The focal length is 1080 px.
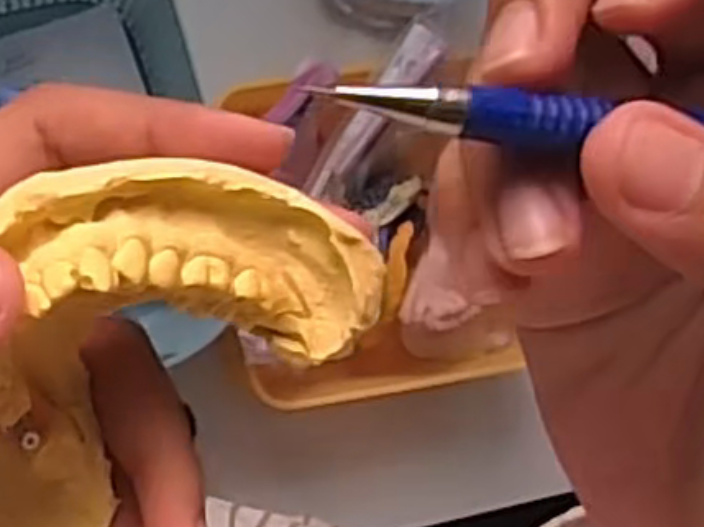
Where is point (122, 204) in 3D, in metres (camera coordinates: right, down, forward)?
(-0.037, -0.010, 0.170)

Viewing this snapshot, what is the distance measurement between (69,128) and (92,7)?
301mm

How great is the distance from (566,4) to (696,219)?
0.032 m

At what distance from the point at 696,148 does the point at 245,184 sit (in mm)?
71

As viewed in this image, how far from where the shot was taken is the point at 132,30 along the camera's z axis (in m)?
0.460

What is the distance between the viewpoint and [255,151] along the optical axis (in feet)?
0.605

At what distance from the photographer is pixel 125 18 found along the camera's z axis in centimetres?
45.9

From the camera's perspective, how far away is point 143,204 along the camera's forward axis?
0.173 meters

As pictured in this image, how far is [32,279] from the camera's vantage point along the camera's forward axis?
15.1 cm

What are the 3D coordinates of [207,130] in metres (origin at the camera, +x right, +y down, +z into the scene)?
(-0.025, -0.023, 0.181)

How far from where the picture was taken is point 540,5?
0.144 metres

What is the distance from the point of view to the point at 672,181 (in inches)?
5.37

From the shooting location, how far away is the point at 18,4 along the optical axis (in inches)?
17.61

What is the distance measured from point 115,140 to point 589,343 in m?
0.088

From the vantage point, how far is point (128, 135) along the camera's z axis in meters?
0.178

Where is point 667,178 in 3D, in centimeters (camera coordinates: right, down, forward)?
(3.6, -1.0, 13.6)
